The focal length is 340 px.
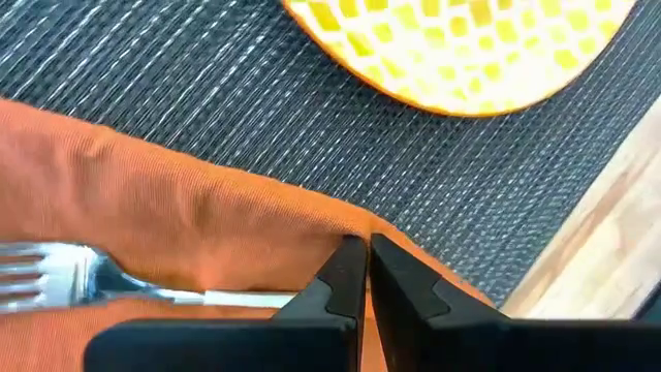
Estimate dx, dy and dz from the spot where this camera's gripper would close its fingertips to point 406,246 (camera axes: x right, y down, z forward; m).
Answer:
(0.025, 0.008, 0.048)

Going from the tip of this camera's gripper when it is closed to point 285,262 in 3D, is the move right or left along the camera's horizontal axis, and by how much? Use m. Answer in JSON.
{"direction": "left", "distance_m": 0.029}

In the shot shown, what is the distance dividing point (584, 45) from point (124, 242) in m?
0.214

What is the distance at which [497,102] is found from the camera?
14.2cm

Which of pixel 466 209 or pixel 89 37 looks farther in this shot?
pixel 466 209

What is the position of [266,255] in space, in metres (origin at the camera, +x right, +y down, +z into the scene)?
(-0.025, 0.026, 0.130)

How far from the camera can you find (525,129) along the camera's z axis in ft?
0.581

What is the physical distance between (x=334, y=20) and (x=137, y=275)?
0.122 m

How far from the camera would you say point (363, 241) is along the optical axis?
3.85 inches

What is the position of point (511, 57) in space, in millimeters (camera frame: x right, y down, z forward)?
(81, -59, 149)

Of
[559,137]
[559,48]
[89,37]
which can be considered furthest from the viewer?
[559,137]

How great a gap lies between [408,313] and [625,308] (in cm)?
27.7

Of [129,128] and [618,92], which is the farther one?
[618,92]

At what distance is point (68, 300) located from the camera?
122mm

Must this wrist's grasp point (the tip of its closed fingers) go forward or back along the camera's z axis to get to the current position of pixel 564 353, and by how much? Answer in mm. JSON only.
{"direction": "back", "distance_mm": 75}

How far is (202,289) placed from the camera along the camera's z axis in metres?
0.134

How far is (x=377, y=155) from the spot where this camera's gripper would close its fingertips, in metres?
0.055

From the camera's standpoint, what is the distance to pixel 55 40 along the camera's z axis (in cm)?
10.6

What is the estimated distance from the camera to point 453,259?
0.587 ft

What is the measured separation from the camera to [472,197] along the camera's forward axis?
0.174m

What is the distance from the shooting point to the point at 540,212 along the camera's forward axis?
0.193m

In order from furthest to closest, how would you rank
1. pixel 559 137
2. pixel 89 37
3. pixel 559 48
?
pixel 559 137 > pixel 559 48 > pixel 89 37

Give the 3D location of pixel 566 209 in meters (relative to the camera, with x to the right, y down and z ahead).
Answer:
(0.141, 0.012, 0.200)

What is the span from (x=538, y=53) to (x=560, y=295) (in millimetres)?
155

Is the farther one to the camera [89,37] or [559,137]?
[559,137]

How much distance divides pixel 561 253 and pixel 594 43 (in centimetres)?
12.2

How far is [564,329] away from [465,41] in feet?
0.466
